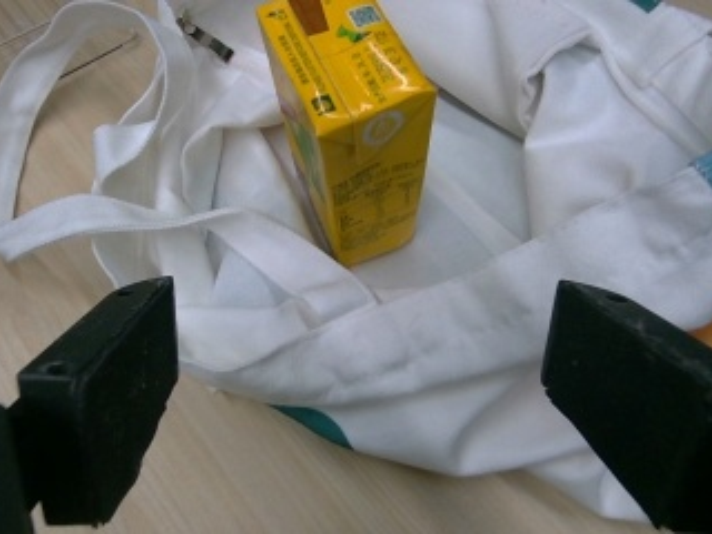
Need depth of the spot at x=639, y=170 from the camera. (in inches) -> Around 8.3in.
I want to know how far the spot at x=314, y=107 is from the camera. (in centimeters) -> Roughly 14.8cm.
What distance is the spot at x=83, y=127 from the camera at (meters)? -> Somewhere near 0.273m.
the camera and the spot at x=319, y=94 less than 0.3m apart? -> yes
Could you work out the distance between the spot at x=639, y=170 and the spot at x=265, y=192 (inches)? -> About 6.4in apart.
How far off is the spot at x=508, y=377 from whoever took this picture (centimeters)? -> Roughly 18.1cm from the viewpoint.
